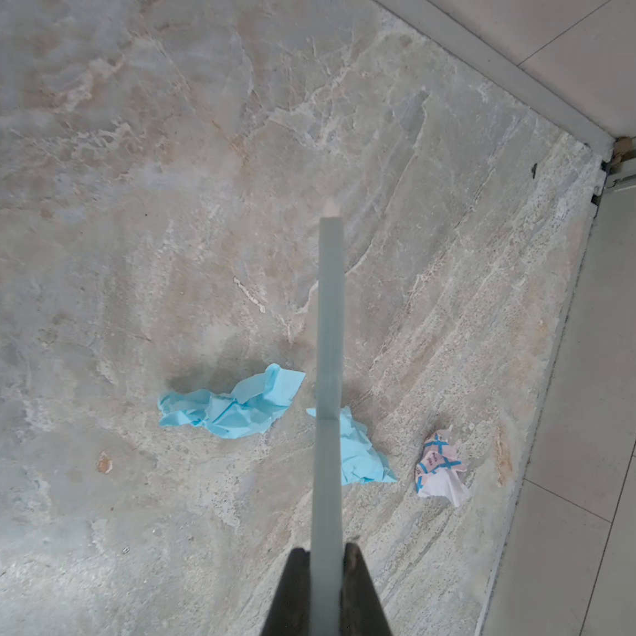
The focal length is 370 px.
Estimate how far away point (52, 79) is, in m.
0.187
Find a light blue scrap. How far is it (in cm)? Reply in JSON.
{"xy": [240, 413], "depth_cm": 22.5}
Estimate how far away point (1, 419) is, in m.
0.199
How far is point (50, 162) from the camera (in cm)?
19.1
